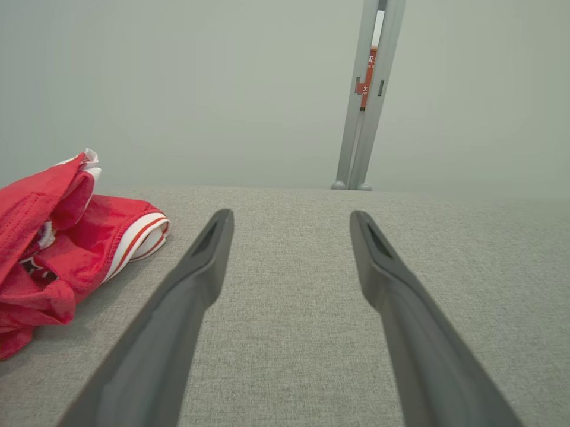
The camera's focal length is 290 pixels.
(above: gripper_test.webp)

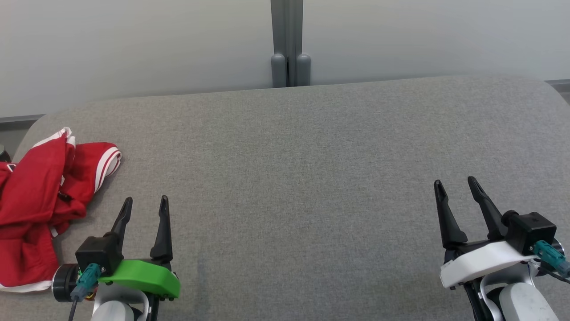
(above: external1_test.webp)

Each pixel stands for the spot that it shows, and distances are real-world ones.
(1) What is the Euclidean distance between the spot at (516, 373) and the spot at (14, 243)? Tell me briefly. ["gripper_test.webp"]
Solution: Somewhere around 36.1 cm.
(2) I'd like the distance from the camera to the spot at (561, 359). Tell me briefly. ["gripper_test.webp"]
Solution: Somewhere near 22.2 cm.
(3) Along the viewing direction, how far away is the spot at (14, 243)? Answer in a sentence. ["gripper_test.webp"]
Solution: It's about 18.1 cm away.
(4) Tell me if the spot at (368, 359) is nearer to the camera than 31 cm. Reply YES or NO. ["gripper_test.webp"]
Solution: YES
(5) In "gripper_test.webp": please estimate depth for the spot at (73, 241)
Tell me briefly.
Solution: Roughly 24.5 cm.
